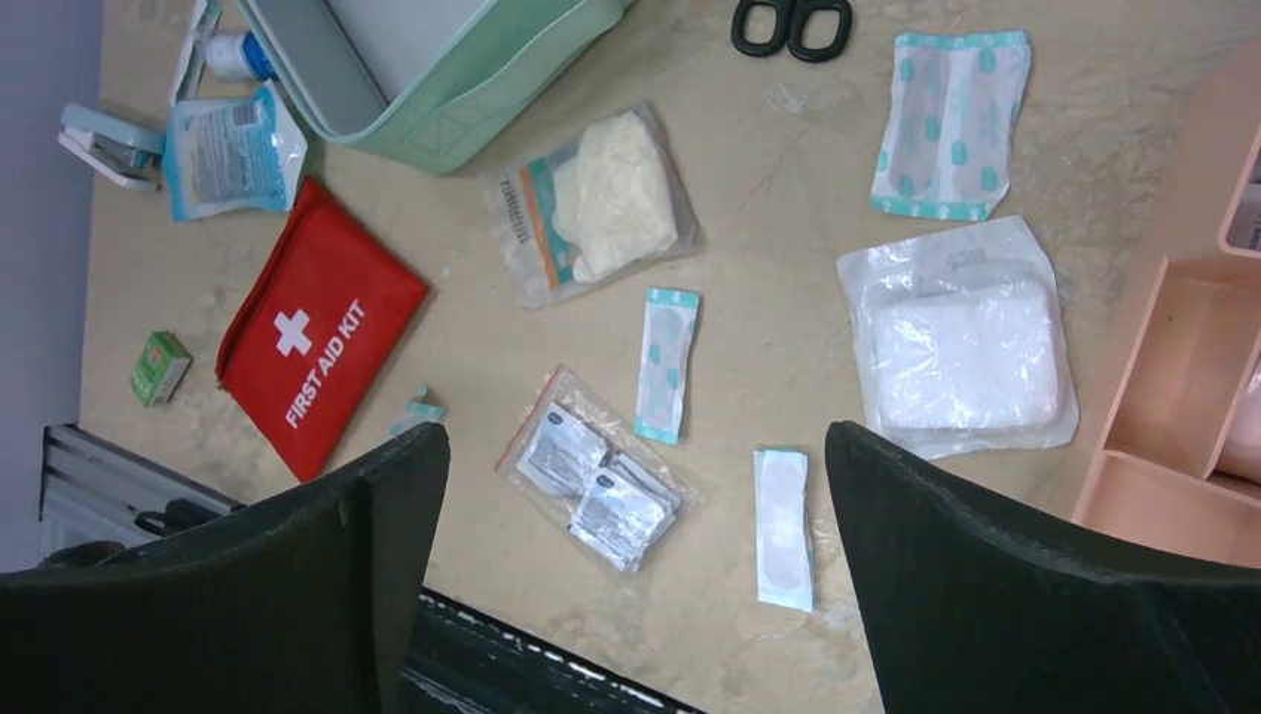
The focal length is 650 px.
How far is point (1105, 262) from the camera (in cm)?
29.5
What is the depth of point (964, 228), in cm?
31.5
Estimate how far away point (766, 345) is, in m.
0.358
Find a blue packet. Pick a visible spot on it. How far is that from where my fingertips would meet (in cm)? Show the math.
Where the fingertips would meet: pixel (635, 433), depth ≈ 15.0 cm
Blue packet: pixel (234, 137), depth ≈ 47.9 cm
Forward = object depth − fingertip depth = 47.9 − 15.0 = 32.9 cm
Right of the fingertips ≈ -30.4 cm
Down from the fingertips ≈ -18.7 cm
Straight-line distance = √(forward² + right² + down²) = √(32.9² + (-30.4)² + (-18.7)²) = 48.5 cm
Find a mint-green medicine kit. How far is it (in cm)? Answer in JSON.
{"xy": [378, 55], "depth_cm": 43.8}
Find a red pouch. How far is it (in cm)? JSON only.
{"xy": [335, 298], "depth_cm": 45.1}
